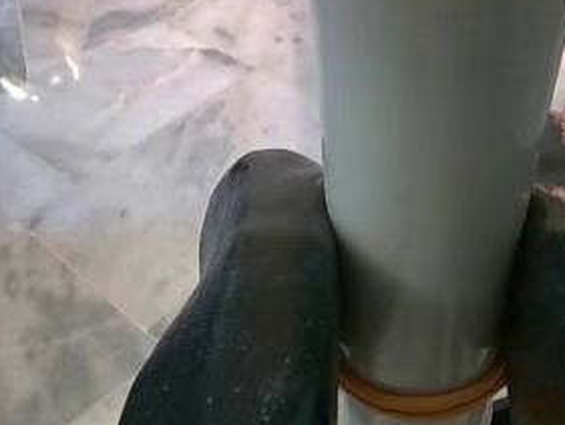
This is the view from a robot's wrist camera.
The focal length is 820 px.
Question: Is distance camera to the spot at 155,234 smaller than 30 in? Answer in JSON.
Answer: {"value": false}

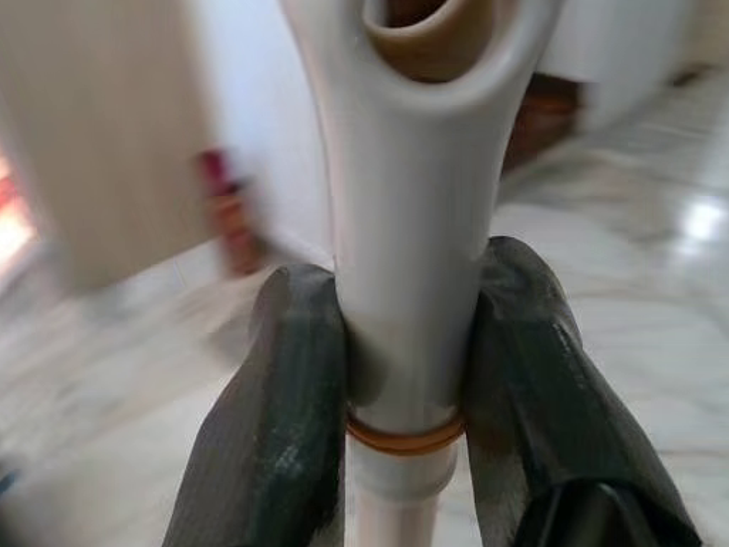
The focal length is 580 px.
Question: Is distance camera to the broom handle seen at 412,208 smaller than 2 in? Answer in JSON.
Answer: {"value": false}

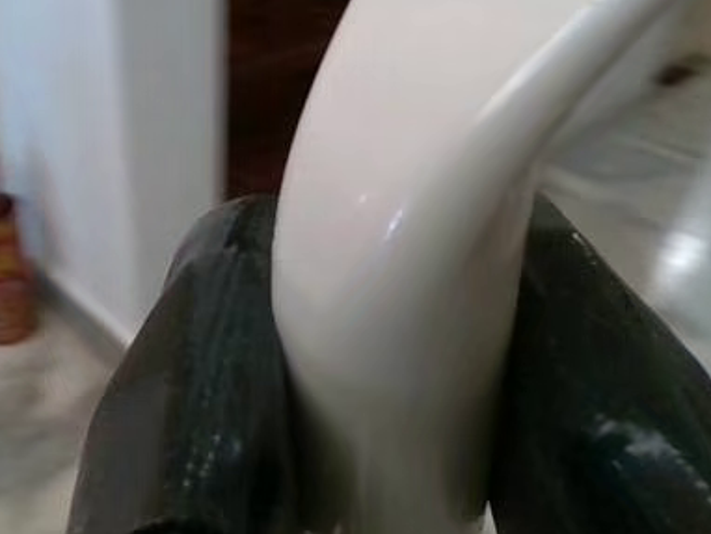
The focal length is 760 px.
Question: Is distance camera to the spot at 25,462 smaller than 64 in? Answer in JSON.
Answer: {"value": true}

